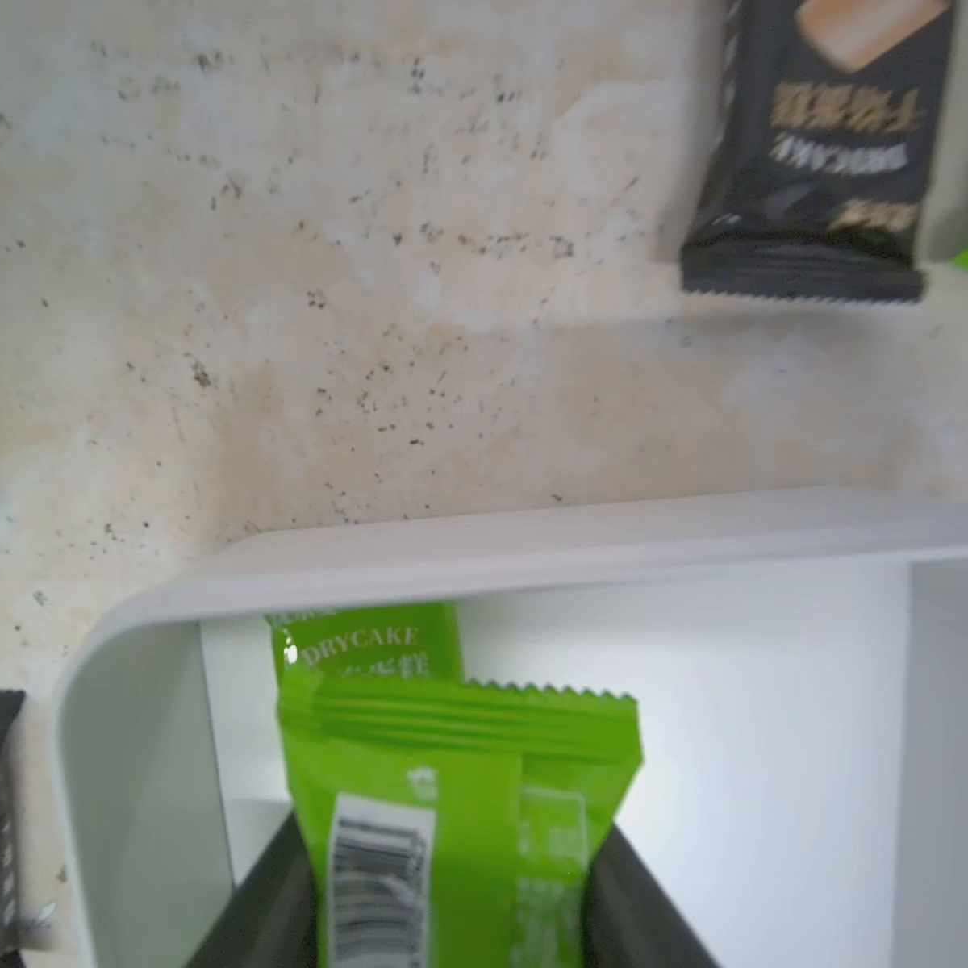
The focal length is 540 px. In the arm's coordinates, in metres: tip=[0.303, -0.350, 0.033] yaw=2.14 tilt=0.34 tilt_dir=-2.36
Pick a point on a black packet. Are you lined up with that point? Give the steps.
Black packet: pixel (835, 68)
Spot straight below the gripper: (422, 803)
Gap right in the picture ~ 0.072 m
Gap up in the picture ~ 0.119 m
Picture right, in the arm's axes = (cos(yaw), sin(yaw)) = (cos(2.14), sin(2.14)) = (-0.539, 0.842)
Picture up, in the arm's axes = (-sin(yaw), cos(yaw)) = (-0.842, -0.539)
Move = gap right * picture right + gap up * picture up = 0.072 * (-0.539, 0.842) + 0.119 * (-0.842, -0.539) = (-0.139, -0.004) m
Target = tip + move = (0.303, -0.350) + (-0.139, -0.004) = (0.164, -0.354) m
Distance to move = sqrt((-0.139)**2 + (-0.004)**2) = 0.139 m
Lined up (within 0.02 m)? 0.139 >= 0.02, so no
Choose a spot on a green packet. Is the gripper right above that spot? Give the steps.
Green packet: pixel (458, 788)
Spot straight below the gripper: (422, 803)
Gap right in the picture ~ 0.007 m
Gap up in the picture ~ 0.020 m
Picture right, in the arm's axes = (cos(yaw), sin(yaw)) = (cos(2.14), sin(2.14)) = (-0.539, 0.842)
Picture up, in the arm's axes = (-sin(yaw), cos(yaw)) = (-0.842, -0.539)
Move = gap right * picture right + gap up * picture up = 0.007 * (-0.539, 0.842) + 0.020 * (-0.842, -0.539) = (-0.021, -0.005) m
Target = tip + move = (0.303, -0.350) + (-0.021, -0.005) = (0.282, -0.355) m
Distance to move = sqrt((-0.021)**2 + (-0.005)**2) = 0.022 m
Lined up (within 0.02 m)? 0.022 >= 0.02, so no
